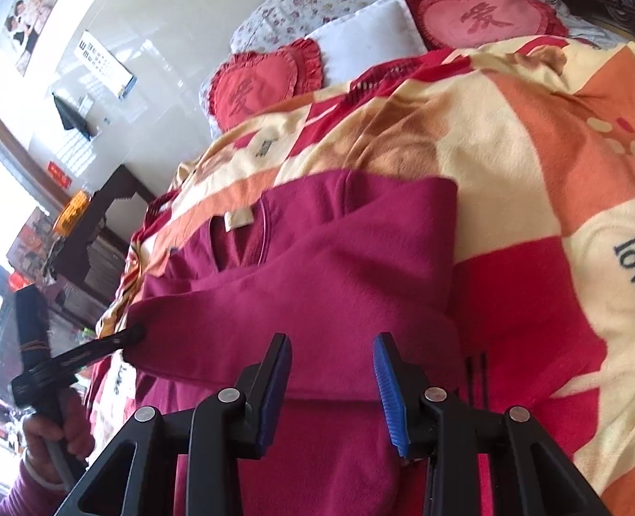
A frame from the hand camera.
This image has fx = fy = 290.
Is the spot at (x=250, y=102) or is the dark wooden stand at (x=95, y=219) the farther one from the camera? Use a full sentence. Between the spot at (x=250, y=102) and the dark wooden stand at (x=95, y=219), the greater distance from the camera belongs to the dark wooden stand at (x=95, y=219).
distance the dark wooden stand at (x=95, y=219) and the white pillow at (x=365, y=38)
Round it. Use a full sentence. The distance separating the dark wooden stand at (x=95, y=219) and the white pillow at (x=365, y=38) is roughly 160 cm.
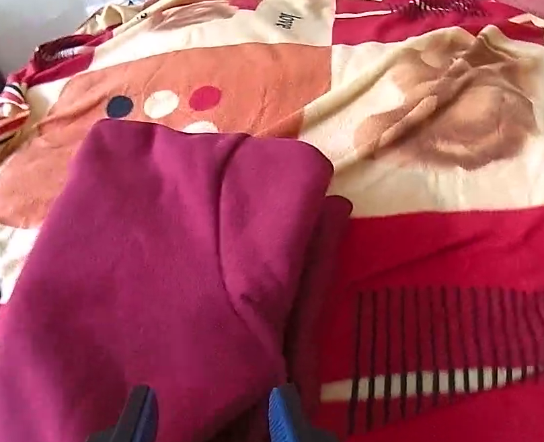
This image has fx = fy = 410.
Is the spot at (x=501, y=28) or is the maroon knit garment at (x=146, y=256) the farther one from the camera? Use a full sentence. Between the spot at (x=501, y=28) and the maroon knit garment at (x=146, y=256), the greater distance from the camera belongs to the spot at (x=501, y=28).
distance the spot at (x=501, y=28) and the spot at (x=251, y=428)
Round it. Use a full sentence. The distance separating the spot at (x=501, y=28) and the spot at (x=251, y=428) is roughly 47 cm.
